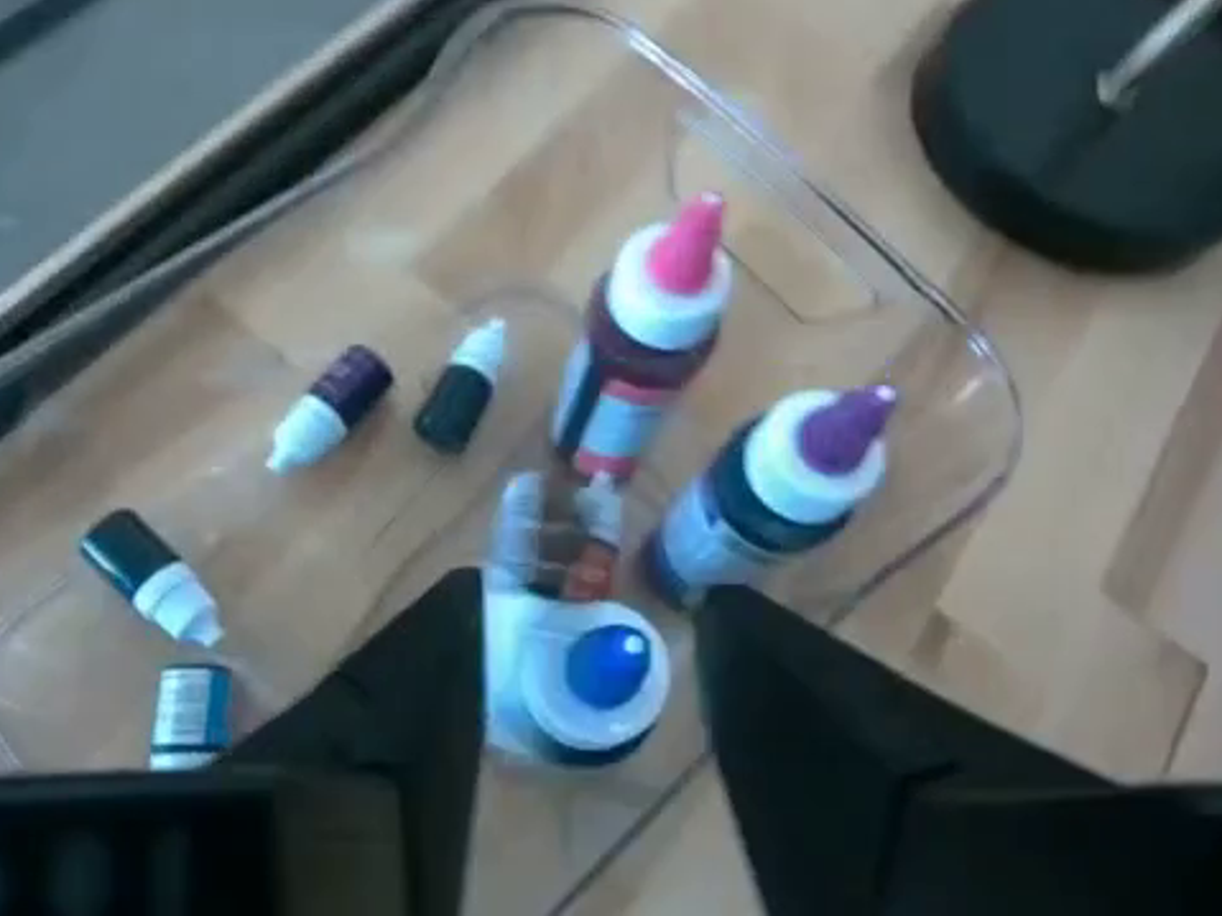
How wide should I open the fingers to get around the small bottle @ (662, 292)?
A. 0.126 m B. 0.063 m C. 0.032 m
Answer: C. 0.032 m
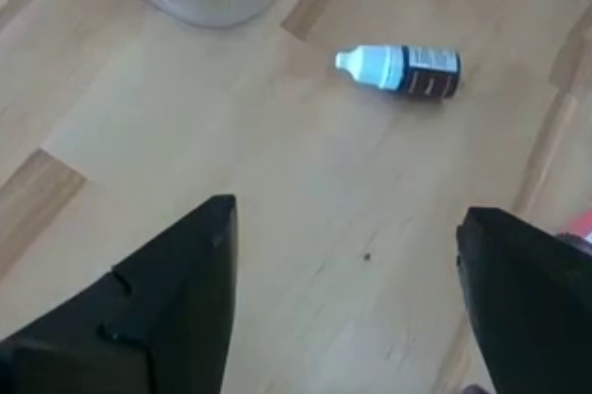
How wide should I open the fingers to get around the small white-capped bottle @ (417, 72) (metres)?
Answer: 0.018 m
